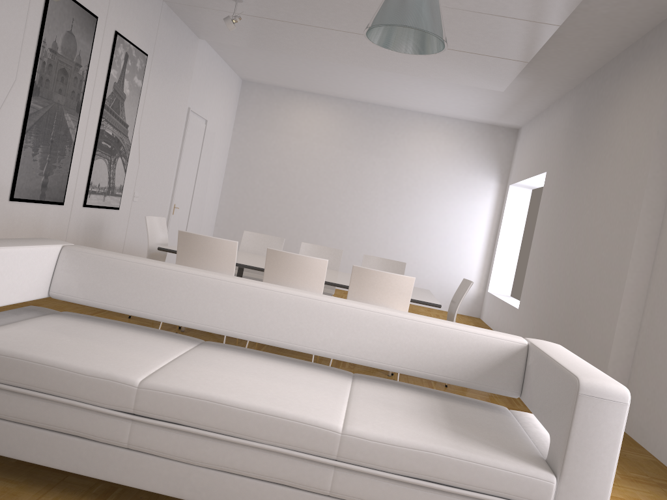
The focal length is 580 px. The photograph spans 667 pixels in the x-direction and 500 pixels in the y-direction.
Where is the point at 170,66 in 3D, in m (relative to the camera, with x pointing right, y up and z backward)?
(-2.03, 2.13, -7.17)

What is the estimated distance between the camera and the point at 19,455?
2131 millimetres

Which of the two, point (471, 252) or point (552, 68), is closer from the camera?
point (552, 68)

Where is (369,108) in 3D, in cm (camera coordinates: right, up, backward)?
(67, 240, -1068)

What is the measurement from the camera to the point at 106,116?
584 cm

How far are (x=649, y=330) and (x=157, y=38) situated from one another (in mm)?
5843

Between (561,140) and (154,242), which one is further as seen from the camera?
(561,140)

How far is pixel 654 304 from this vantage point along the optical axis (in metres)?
4.60

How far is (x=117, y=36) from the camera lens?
18.8ft

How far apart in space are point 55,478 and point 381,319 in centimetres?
149

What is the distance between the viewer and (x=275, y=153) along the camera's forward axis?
1084 cm

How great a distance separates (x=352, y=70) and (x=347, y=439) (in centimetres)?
742

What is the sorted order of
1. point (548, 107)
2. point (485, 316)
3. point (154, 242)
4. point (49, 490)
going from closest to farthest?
point (49, 490)
point (154, 242)
point (548, 107)
point (485, 316)

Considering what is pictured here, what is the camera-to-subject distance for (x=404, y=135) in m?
10.6

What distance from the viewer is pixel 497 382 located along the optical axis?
258cm

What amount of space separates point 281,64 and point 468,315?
550 cm

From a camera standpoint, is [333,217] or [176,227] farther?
[333,217]

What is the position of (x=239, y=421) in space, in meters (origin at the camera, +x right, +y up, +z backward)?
(-0.33, -0.65, -2.04)

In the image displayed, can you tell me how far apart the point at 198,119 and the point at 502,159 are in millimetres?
5393

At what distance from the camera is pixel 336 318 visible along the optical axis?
2.66 m

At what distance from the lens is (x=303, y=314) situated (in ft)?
8.75

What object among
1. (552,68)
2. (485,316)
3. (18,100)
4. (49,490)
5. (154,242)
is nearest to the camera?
(49,490)

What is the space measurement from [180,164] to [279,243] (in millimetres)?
2960
